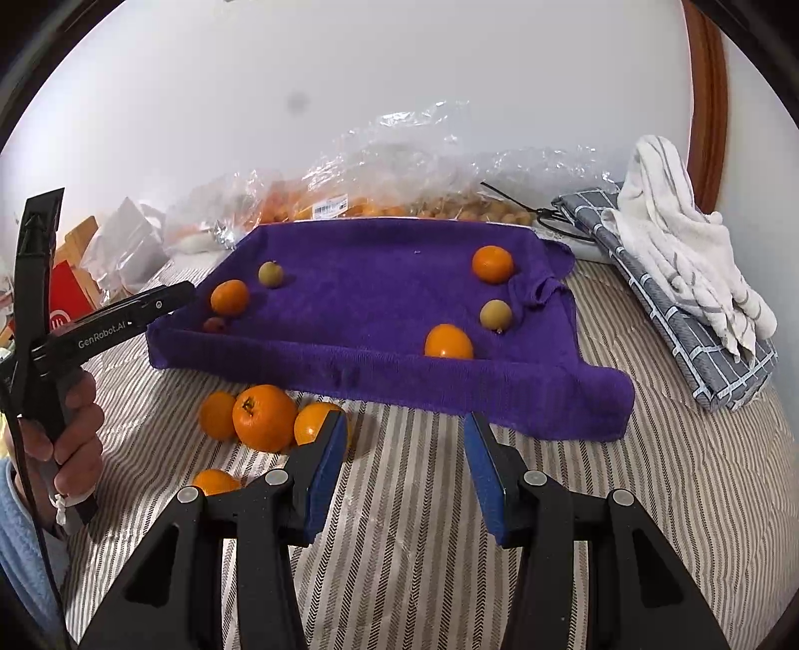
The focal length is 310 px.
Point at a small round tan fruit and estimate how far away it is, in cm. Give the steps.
Pixel: (495, 314)
Opposite edges: (481, 309), (512, 321)
Apparent size = √((512 - 481)² + (321 - 309)²) = 33 px
Actual size ≈ 2.5 cm
Distance = focal length · actual size / apparent size = 310 · 2.5 / 33 = 23.5 cm
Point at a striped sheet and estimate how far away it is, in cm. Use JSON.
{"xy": [406, 567], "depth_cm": 12.1}
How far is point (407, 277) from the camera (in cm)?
29.2
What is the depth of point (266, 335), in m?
0.245
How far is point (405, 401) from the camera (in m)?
0.191
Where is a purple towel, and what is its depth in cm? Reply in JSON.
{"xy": [367, 287], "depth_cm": 28.5}
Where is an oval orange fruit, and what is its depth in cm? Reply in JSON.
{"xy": [264, 414], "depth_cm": 15.9}
